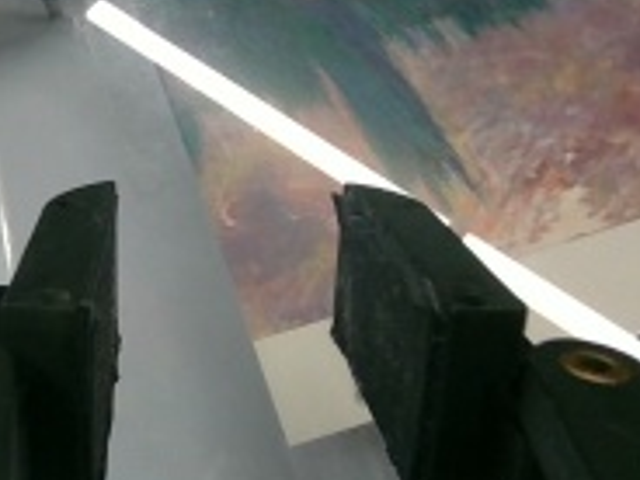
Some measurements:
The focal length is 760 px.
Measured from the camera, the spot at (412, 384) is 3.2 inches away.
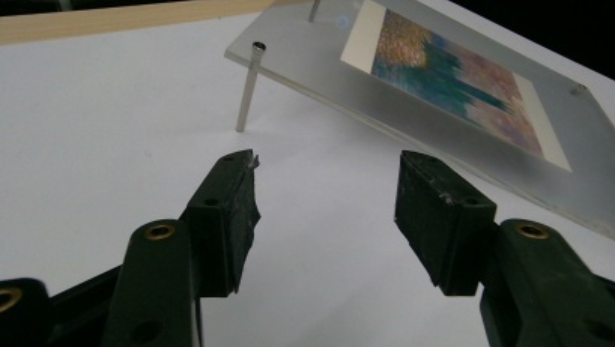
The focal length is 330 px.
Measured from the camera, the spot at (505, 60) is 13.1 inches away.
